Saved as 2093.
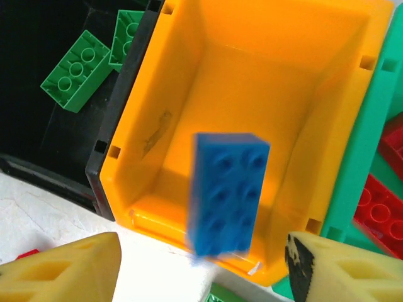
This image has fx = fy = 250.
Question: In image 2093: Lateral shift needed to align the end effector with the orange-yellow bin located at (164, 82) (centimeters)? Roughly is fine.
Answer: Left 2 cm.

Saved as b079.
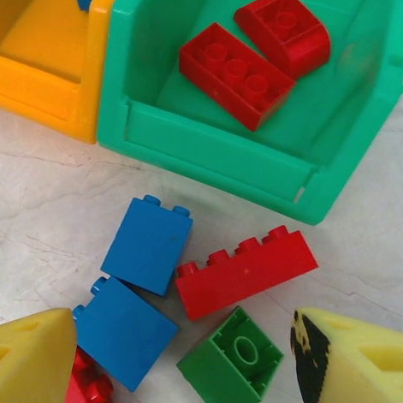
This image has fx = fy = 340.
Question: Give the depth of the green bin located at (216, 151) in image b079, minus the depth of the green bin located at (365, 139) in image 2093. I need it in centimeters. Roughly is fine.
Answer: 4 cm.

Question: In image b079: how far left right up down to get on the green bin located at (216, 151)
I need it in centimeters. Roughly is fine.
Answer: Right 2 cm; up 2 cm.

